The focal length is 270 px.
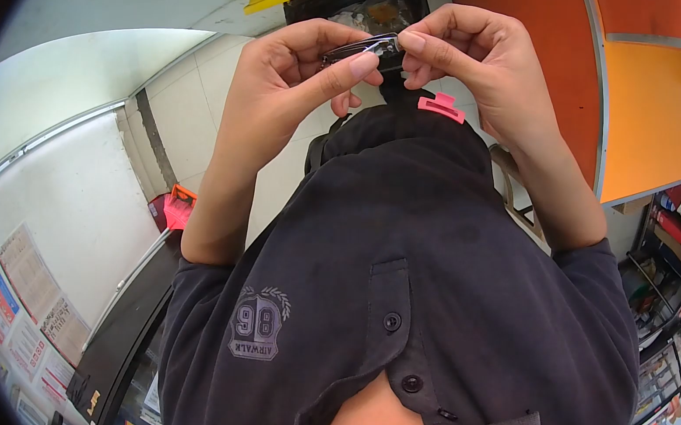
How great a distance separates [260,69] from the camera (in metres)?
0.130

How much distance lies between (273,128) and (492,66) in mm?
128

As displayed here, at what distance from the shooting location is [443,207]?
197 mm

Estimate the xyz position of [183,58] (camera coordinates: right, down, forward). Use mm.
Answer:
(-889, -820, 1093)

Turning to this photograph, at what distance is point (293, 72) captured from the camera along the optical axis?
15.5cm

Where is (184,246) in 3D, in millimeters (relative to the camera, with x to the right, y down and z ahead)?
(-181, 38, 270)

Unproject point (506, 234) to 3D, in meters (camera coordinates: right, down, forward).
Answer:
(0.121, 0.017, 0.169)

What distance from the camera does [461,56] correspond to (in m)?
0.118

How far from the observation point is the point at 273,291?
0.184 metres

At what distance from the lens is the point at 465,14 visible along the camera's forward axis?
0.112m

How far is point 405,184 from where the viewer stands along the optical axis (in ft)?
0.750

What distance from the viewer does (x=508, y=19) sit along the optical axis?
0.103 meters

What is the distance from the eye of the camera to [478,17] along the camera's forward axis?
0.363 feet
